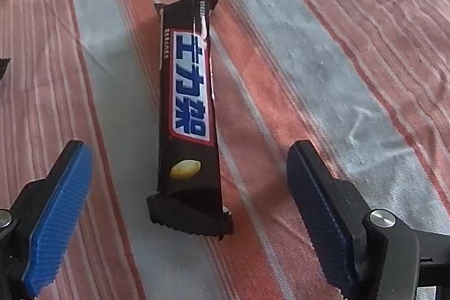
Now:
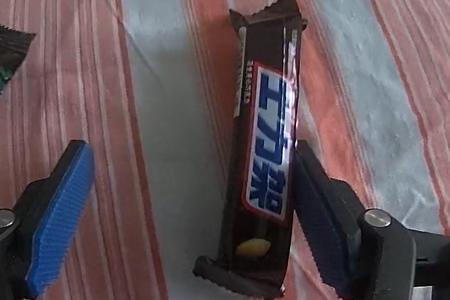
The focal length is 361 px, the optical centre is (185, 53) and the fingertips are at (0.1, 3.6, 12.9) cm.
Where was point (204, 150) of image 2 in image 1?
[148, 116]
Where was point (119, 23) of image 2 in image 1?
[77, 42]
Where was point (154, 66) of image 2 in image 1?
[105, 65]
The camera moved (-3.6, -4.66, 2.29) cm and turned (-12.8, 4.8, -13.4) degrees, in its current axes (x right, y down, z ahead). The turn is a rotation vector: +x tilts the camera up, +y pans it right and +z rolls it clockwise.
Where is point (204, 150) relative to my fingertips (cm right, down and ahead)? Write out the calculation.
Same point in image 1: (148, 116)
Lens distortion: small
Without the rotation = (148, 116) rotated by (12.8, -4.8, 13.4) degrees = (114, 22)
Shift in y = 22 - 150 = -128 px
Pixels from centre = 22 - 53 = -31 px
Depth = (focal length · move down - pixels from centre · move ahead) / shift = (361 · (-4.66) - (-31) · 2.29) / (-128) = (-1682.26 - (-70.99)) / (-128) = -1611.27 / (-128) = 12.6 cm
Right of the camera = (x - centre x) · depth / focal length = (204 - 185) · 12.6 / 361 = 0.7 cm
Down from the camera = (y - centre y) · depth / focal length = (150 - 53) · 12.6 / 361 = 3.4 cm
From the fingertips = (right, down, depth) - fingertips = (0.7, 3.4, 12.6) - (0.1, 3.6, 12.9) = (0.6, -0.2, -0.3) cm
Is that point where the fingertips would close? yes
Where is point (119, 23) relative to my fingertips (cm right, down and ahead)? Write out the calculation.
Same point in image 1: (77, 42)
Lens distortion: small
Without the rotation = (77, 42) rotated by (12.8, -4.8, 13.4) degrees = (54, -72)
Shift in y = -72 - 23 = -95 px
Pixels from centre = -72 - 53 = -125 px
Depth = (focal length · move down - pixels from centre · move ahead) / shift = (361 · (-4.66) - (-125) · 2.29) / (-95) = (-1682.26 - (-286.25)) / (-95) = -1396.01 / (-95) = 14.7 cm
Right of the camera = (x - centre x) · depth / focal length = (119 - 185) · 14.7 / 361 = -2.7 cm
Down from the camera = (y - centre y) · depth / focal length = (23 - 53) · 14.7 / 361 = -1.2 cm
From the fingertips = (right, down, depth) - fingertips = (-2.7, -1.2, 14.7) - (0.1, 3.6, 12.9) = (-2.8, -4.8, 1.8) cm
Is that point where the fingertips would close? no
